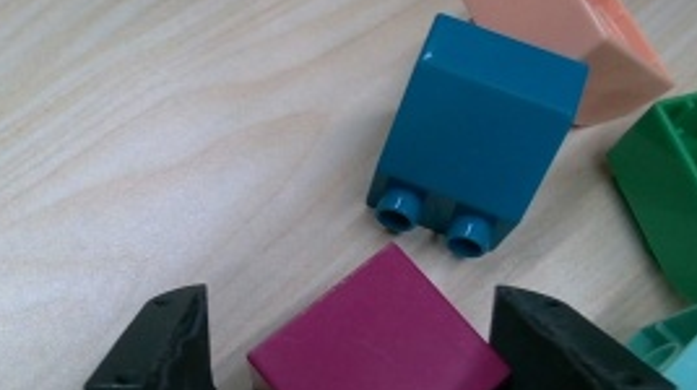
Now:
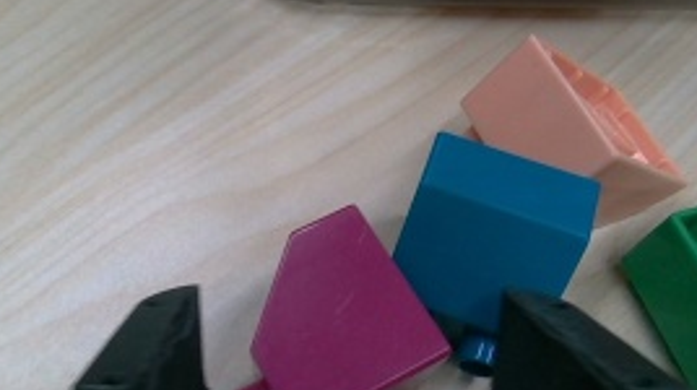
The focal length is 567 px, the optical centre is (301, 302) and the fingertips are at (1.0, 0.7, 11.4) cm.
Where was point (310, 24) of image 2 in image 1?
out of view
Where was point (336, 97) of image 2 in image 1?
out of view
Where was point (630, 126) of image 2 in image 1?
[624, 27]
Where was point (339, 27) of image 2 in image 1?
out of view
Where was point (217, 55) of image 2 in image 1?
out of view
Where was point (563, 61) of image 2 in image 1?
out of view
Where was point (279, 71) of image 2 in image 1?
out of view
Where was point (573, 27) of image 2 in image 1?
out of view
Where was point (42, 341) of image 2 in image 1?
[54, 218]
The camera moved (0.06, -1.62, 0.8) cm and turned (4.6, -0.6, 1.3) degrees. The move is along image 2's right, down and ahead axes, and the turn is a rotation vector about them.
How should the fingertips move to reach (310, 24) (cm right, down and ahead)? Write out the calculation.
In image 1: out of view, so can't triangulate
Depth ≈ 16.0 cm
Right of the camera = (x - centre x) × depth / focal length = (310 - 301) × 16.0 / 567 = 0.3 cm
Down from the camera = (y - centre y) × depth / focal length = (24 - 302) × 16.0 / 567 = -7.8 cm
Offset = (right, down, depth) - fingertips = (0.3, -7.8, 16.0) - (1.0, 0.7, 11.4) = (-0.7, -8.5, 4.6) cm
Between the fingers? no
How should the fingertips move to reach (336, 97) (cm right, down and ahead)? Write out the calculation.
In image 1: out of view, so can't triangulate
Depth ≈ 15.0 cm
Right of the camera = (x - centre x) × depth / focal length = (336 - 301) × 15.0 / 567 = 0.9 cm
Down from the camera = (y - centre y) × depth / focal length = (97 - 302) × 15.0 / 567 = -5.4 cm
Offset = (right, down, depth) - fingertips = (0.9, -5.4, 15.0) - (1.0, 0.7, 11.4) = (-0.1, -6.1, 3.6) cm
Between the fingers? no
